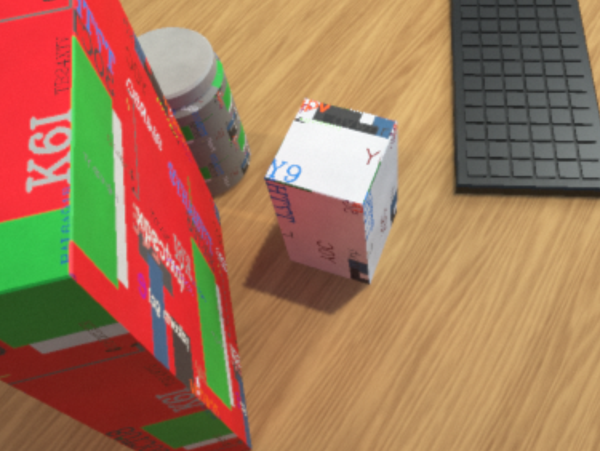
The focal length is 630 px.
Of the box near (x=336, y=189) and the keyboard near (x=519, y=50), the more remote from the camera is the keyboard.
The scene depth at the spot at (x=53, y=231) is 8.2 inches.
The camera's distance to the spot at (x=468, y=13) is greater than its distance to the spot at (x=149, y=355) by 13.3 inches.
The spot at (x=541, y=64) appears at a camera distance of 22.2 inches.
For the spot at (x=375, y=264) versus the spot at (x=576, y=21), closer to the camera is the spot at (x=375, y=264).
From the lens, the spot at (x=240, y=368) is about 18.8 inches away.
The keyboard near (x=519, y=50) and the box near (x=336, y=189) sit about 11.6 inches from each other.
The spot at (x=53, y=231) and the spot at (x=576, y=21) are 21.9 inches apart.
